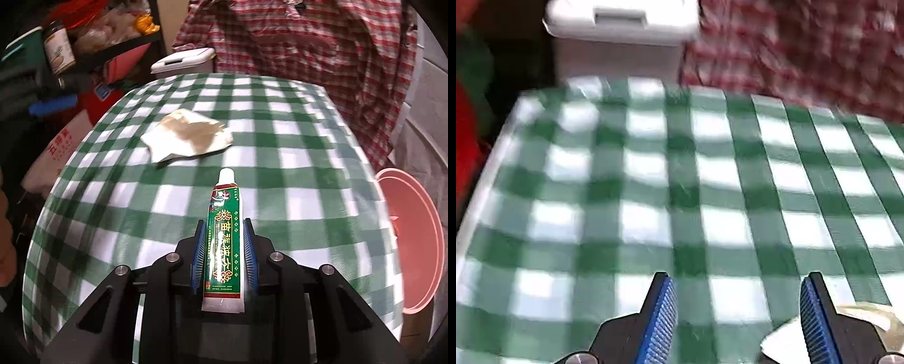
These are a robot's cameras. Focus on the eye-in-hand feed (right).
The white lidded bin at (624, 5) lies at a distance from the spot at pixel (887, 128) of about 13.6 inches.
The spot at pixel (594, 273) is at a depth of 9.8 inches.
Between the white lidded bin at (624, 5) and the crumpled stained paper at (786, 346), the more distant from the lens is the white lidded bin.
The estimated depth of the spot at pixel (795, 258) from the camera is 10.8 inches.
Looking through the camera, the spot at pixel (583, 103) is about 14.8 inches away.
